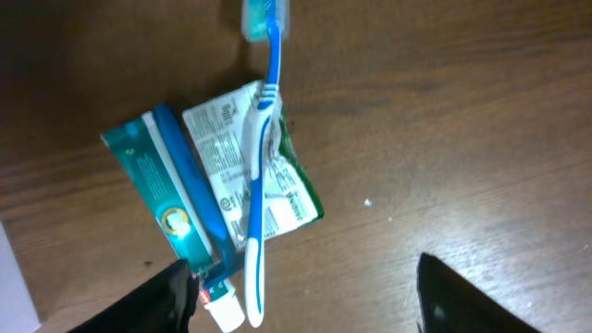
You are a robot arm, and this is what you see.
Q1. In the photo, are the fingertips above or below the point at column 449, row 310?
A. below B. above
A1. B

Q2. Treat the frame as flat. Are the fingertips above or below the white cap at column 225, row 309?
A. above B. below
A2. A

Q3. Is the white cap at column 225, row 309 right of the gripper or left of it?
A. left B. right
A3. A

